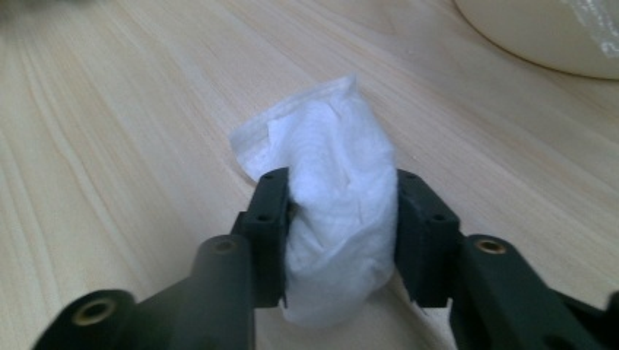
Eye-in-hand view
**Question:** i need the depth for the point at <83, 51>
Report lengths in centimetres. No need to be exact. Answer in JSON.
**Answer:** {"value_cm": 18}

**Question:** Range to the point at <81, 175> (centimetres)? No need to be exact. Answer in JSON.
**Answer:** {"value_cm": 14}

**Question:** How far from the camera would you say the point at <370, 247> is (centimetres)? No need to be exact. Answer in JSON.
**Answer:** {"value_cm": 8}

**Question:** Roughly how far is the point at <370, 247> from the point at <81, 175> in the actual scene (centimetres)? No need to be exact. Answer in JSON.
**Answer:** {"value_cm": 13}

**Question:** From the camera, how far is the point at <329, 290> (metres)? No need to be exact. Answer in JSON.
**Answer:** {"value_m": 0.08}

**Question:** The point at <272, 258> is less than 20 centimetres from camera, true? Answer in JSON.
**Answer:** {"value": true}

